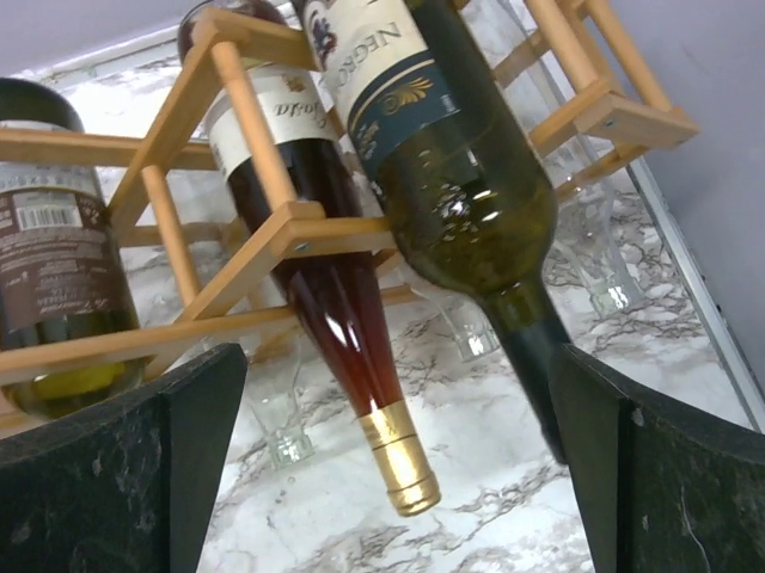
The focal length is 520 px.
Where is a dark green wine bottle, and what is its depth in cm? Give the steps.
Pixel: (445, 155)
Endpoints: (398, 249), (550, 180)
Span in pixels = sqrt((550 - 398)**2 + (249 - 180)**2) = 167 px
Real span ~ 7.1 cm
Distance from the camera = focal length * real span / span in pixels = 520 * 7.1 / 167 = 22.1 cm
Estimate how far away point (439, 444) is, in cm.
42.4
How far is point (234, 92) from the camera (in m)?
0.242
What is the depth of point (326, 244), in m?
0.238
